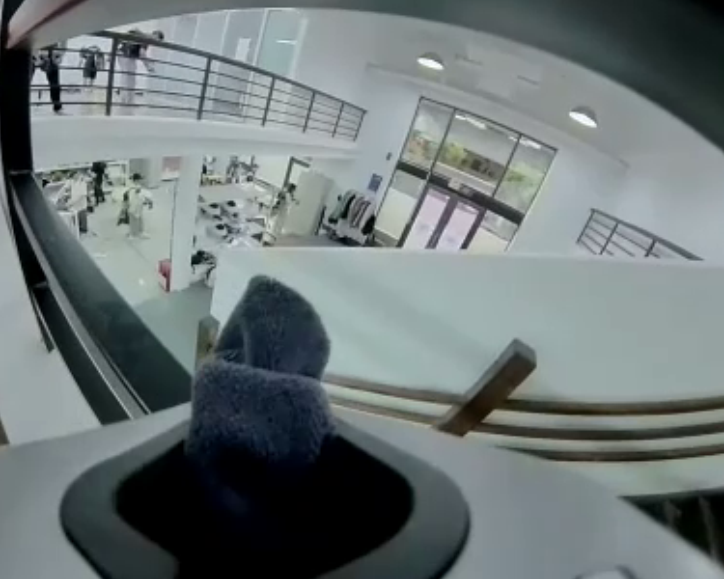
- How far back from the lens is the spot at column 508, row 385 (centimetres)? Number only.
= 147.0
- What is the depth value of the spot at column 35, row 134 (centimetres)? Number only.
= 122.8
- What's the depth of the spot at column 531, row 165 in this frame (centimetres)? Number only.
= 631.1
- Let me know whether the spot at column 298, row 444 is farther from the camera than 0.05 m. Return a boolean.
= true
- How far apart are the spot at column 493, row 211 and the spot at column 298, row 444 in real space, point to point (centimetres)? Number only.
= 789.8
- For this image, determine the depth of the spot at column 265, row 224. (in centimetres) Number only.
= 583.1
